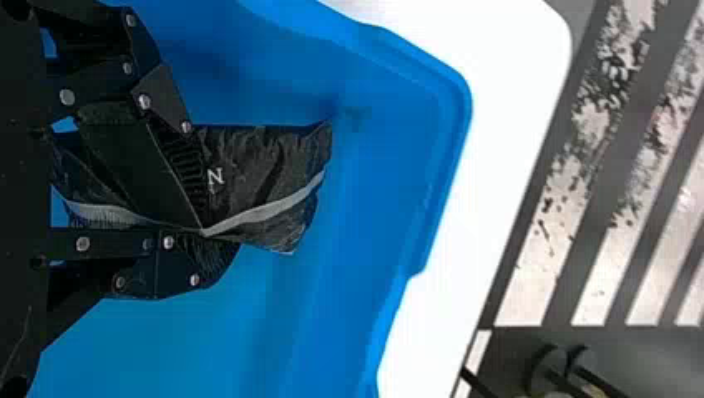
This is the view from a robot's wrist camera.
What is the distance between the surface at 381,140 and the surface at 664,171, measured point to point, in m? ~2.732 metres.
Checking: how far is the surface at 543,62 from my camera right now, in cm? ~34.0 centimetres.
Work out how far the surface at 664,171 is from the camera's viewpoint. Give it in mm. ~2191 millimetres.
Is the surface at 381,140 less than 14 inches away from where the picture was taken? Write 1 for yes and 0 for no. 1
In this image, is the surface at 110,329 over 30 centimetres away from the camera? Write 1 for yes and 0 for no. 0
